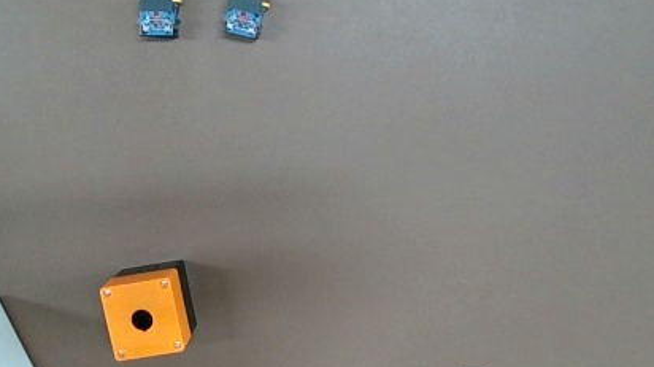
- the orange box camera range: 61 cm
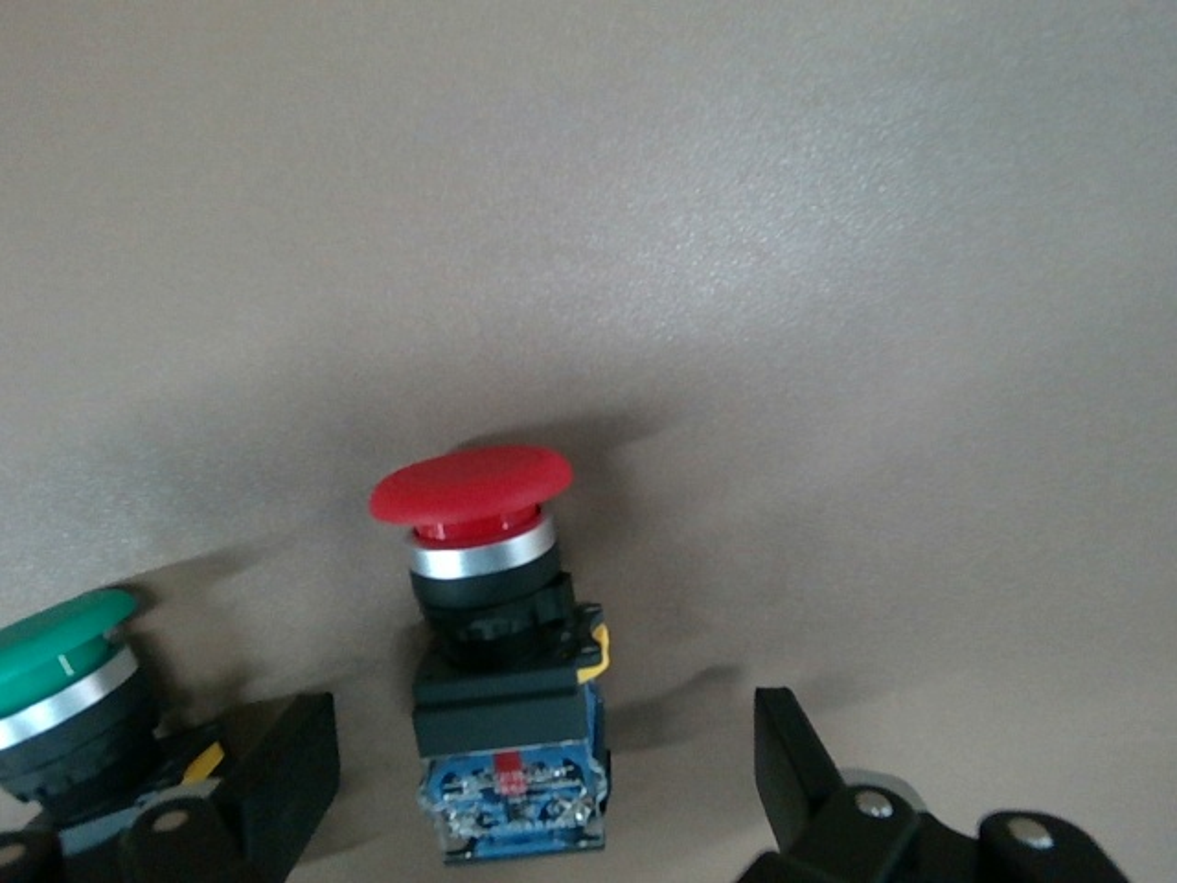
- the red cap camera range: 14 cm
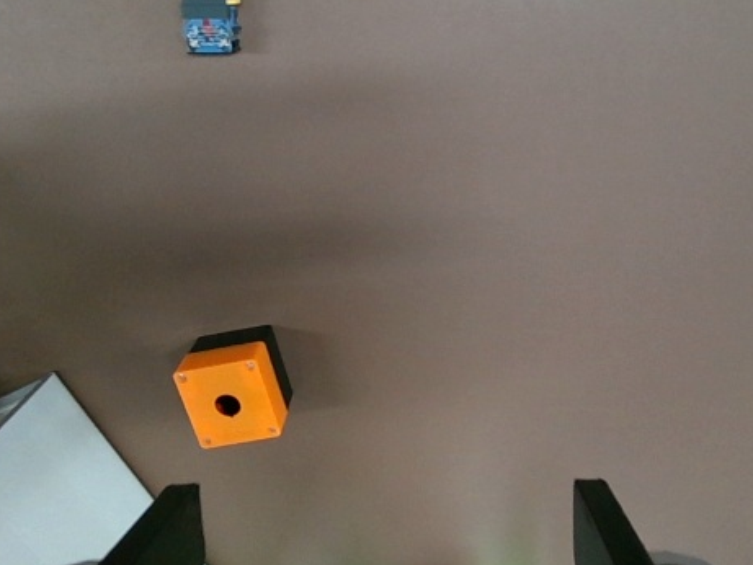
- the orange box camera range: 53 cm
